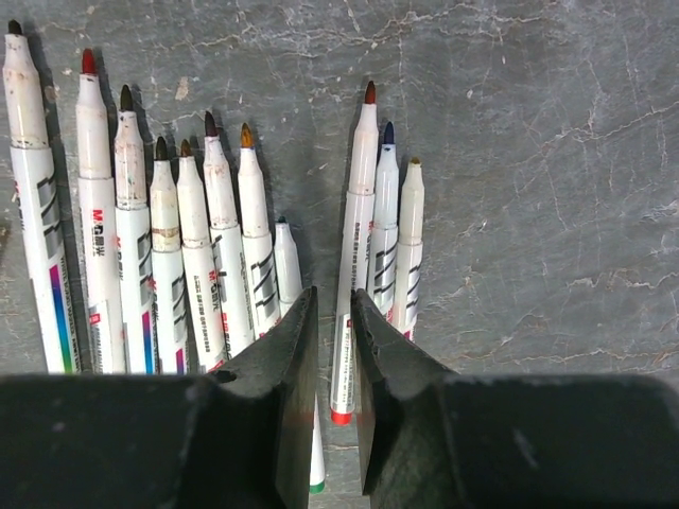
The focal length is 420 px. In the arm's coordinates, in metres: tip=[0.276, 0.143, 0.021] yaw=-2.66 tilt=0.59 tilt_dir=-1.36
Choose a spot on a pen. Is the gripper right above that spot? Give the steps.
Pen: at (29, 148)
Where the gripper would land: (330, 293)
Gap right in the image ~ -0.089 m
Gap up in the image ~ 0.054 m
Image right, in the arm's axes = (cos(yaw), sin(yaw)) = (cos(-2.66), sin(-2.66)) = (-0.886, -0.463)
Image up, in the arm's axes = (-sin(yaw), cos(yaw)) = (0.463, -0.886)
Move = gap right * image right + gap up * image up = -0.089 * (-0.886, -0.463) + 0.054 * (0.463, -0.886) = (0.104, -0.007) m
Goal = tip + move = (0.276, 0.143) + (0.104, -0.007) = (0.380, 0.136) m
Distance to move = sqrt(0.104**2 + (-0.007)**2) = 0.104 m
Lined up (within 0.02 m)? 0.104 >= 0.02, so no
